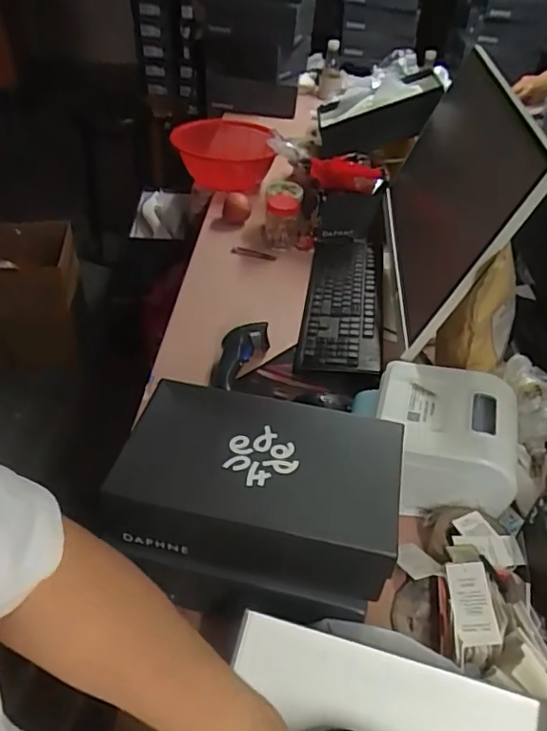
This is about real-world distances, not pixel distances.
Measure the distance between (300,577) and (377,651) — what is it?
0.330 ft

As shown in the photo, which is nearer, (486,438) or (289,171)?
(486,438)

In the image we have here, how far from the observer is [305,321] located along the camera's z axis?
3.395 feet

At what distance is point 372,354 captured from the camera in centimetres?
98.0

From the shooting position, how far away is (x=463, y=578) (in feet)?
2.12

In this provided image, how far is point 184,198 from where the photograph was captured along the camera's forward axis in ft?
5.35

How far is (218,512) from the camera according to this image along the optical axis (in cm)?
55.9

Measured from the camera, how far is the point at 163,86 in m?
2.59

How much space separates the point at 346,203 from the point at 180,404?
72.0cm

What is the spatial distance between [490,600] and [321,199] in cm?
84.9

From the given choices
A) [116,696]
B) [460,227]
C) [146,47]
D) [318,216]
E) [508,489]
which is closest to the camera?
[116,696]

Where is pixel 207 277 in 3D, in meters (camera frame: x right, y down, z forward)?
(-0.157, -0.209, 1.353)

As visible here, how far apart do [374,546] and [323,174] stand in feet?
2.76

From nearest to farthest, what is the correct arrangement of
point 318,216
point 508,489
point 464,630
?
point 464,630 < point 508,489 < point 318,216

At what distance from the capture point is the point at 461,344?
0.87m

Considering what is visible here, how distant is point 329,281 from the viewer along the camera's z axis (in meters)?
1.19

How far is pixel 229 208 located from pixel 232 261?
13.8 centimetres

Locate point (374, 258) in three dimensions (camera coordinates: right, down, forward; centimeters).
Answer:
(21.3, -22.5, 120.1)

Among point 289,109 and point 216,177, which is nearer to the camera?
point 216,177

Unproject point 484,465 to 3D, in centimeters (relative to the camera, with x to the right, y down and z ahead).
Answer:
(25.9, 12.2, 70.2)

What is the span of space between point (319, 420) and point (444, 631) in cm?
26.2

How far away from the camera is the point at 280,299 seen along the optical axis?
1275mm
